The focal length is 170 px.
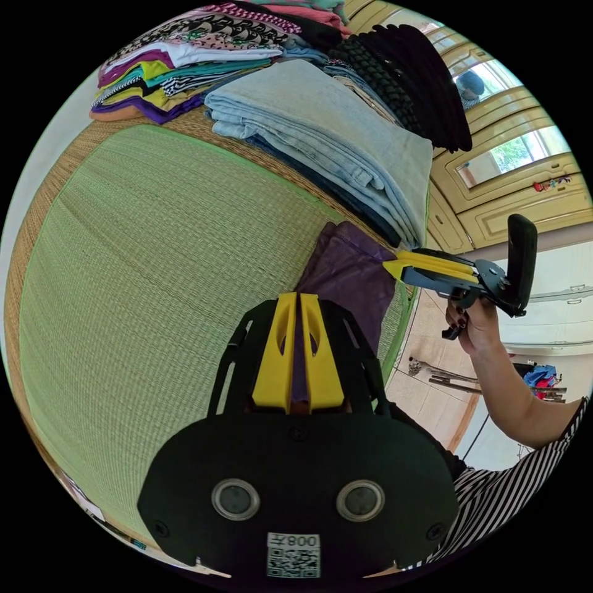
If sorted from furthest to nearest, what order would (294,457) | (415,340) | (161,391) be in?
(415,340)
(161,391)
(294,457)

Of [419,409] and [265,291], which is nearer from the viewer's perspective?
[265,291]

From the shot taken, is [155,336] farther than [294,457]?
Yes

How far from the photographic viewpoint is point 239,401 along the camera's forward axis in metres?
0.060

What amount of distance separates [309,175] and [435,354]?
82.57 inches

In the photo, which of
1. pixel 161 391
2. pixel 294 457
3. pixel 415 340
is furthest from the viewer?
pixel 415 340

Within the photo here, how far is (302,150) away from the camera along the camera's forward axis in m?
0.226

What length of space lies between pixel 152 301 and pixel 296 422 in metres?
0.274

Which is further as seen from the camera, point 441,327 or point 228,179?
point 441,327

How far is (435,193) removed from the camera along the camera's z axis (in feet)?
3.120

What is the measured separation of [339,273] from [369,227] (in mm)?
154

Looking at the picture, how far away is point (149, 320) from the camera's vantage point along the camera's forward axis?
0.204 meters

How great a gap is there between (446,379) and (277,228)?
6.511 ft

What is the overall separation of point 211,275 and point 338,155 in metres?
0.279

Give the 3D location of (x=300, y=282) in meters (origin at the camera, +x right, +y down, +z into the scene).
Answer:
(0.002, -0.032, 0.275)

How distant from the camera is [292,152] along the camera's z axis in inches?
9.41

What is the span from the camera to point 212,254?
0.239m

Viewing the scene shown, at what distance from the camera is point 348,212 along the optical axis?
32.3cm

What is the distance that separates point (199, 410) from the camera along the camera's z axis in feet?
0.713

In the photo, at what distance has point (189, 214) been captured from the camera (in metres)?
0.228

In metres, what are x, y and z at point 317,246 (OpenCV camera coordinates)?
(0.029, -0.092, 0.277)

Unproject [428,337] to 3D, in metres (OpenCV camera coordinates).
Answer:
(1.341, 0.361, 1.480)

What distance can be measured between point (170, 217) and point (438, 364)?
7.924 feet
